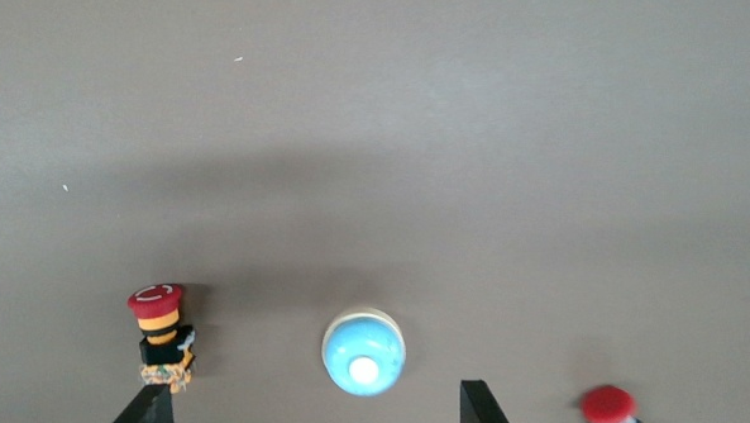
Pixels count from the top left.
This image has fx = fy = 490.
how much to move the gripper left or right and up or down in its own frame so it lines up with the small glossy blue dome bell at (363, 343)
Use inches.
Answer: 0.9 in right, 2.3 in down.
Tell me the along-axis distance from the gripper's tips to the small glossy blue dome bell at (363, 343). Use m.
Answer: Approx. 0.187 m.
